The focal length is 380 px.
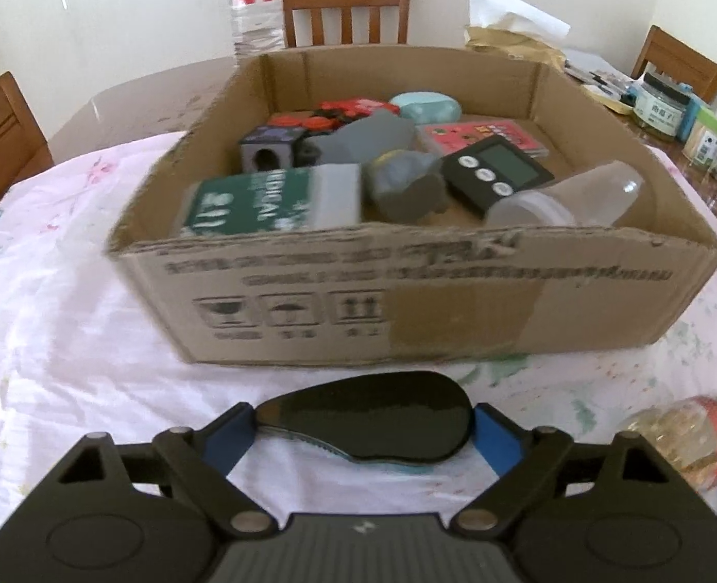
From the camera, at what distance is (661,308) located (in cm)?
13.2

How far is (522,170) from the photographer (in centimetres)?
21.2

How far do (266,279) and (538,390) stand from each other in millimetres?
124

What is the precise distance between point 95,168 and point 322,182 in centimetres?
27.5

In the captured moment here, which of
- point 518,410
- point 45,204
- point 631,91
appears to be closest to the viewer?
point 518,410

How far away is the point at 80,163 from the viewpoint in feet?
0.970

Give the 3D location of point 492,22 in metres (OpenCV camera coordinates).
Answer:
(0.162, -0.336, 0.368)

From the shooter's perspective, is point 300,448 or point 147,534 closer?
point 147,534

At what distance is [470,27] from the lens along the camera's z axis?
0.386 metres

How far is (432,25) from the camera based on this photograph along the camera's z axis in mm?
972

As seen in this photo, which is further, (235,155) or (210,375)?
(235,155)

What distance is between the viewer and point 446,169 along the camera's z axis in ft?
0.679

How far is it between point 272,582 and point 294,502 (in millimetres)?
95

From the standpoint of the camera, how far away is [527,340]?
0.149m

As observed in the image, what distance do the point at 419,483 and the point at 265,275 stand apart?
0.310 feet

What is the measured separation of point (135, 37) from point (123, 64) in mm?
107

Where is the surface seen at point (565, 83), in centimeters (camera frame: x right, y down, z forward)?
(15.9, -16.6, 23.6)

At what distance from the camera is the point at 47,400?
0.146 meters

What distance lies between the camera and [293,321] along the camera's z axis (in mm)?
135

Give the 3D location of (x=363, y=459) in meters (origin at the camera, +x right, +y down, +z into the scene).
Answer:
(0.002, 0.061, 0.130)

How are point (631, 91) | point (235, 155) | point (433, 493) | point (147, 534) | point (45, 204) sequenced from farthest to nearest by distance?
point (631, 91) > point (45, 204) > point (235, 155) > point (433, 493) > point (147, 534)

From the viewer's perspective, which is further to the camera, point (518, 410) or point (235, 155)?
point (235, 155)

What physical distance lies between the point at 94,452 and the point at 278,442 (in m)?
0.080
